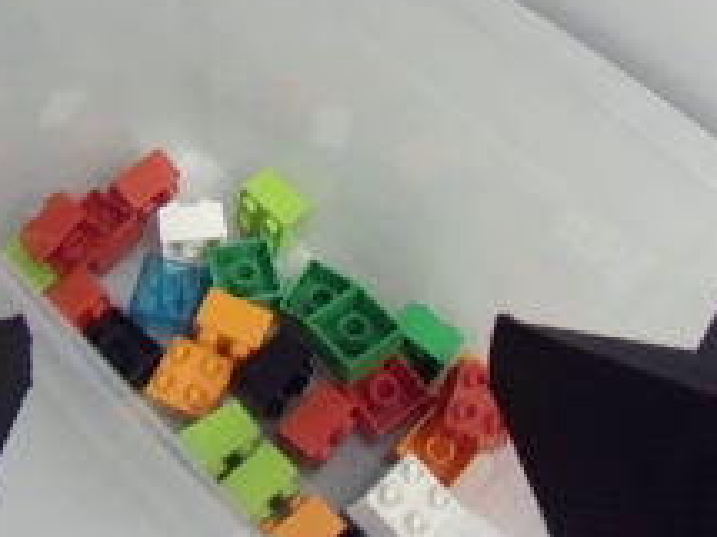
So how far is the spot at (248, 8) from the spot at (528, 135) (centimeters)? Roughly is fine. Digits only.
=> 14
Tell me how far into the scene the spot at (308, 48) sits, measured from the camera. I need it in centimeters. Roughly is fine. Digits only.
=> 31
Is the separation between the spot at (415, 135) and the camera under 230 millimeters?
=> Nope
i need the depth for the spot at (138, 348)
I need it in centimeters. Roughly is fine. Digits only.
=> 33
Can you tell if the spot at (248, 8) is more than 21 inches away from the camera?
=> Nope
